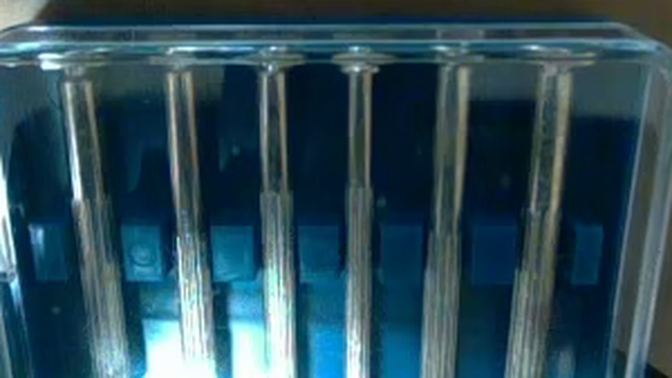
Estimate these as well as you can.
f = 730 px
The camera's distance to the point at x=561, y=296 comes out to 76 millimetres.
Measured from the camera, the point at x=379, y=72 is 68 millimetres away.
The estimated depth of the point at x=245, y=323 from the camera is 76 millimetres.
The estimated depth of the point at x=287, y=222 from the camera is 73 millimetres.
The range from the camera to the point at x=420, y=25 is 79 millimetres.
Seen from the camera, the point at x=565, y=157 lies at a depth of 71 millimetres.
The camera's distance to the point at x=236, y=336 comes out to 77 millimetres.
